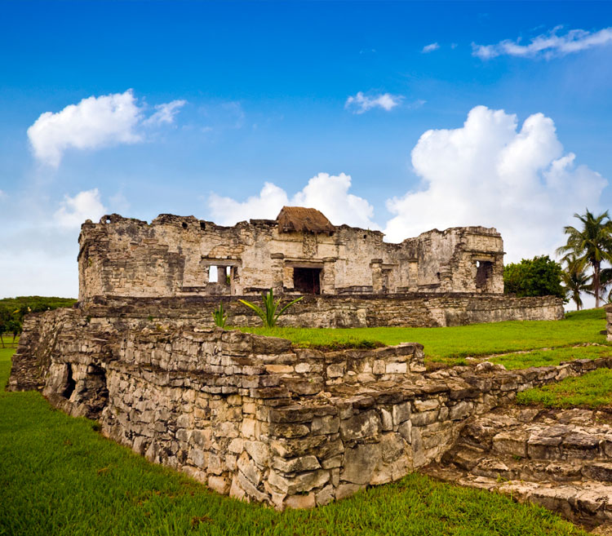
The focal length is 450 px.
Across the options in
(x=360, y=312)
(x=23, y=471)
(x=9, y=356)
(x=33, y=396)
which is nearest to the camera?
(x=23, y=471)

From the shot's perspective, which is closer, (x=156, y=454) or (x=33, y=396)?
(x=156, y=454)

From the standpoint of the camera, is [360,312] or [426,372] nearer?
[426,372]

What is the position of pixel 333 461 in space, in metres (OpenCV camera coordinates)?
(0.26, 1.87, 4.36)

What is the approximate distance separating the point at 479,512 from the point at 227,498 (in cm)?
241

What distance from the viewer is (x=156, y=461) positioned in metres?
5.89

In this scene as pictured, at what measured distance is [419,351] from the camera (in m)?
6.12

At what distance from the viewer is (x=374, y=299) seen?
16.3m

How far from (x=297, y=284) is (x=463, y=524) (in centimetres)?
2422

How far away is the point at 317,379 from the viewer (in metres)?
5.07

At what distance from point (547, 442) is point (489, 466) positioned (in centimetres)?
64

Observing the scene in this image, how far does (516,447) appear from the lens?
4793mm

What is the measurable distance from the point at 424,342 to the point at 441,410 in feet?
16.5

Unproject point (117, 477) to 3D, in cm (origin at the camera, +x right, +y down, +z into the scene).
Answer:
(-217, 240, 516)

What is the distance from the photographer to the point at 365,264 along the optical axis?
2464cm

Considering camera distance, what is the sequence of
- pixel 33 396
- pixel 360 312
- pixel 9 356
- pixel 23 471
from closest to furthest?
1. pixel 23 471
2. pixel 33 396
3. pixel 360 312
4. pixel 9 356

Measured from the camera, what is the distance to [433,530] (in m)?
3.68

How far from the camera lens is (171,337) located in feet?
20.2

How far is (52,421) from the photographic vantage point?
7.93m

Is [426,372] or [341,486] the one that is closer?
[341,486]

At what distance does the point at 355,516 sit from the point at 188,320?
9.48 metres

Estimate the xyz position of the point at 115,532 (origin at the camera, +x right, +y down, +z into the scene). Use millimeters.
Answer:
(-1630, 2262, 3848)

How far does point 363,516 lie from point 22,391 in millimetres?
10356
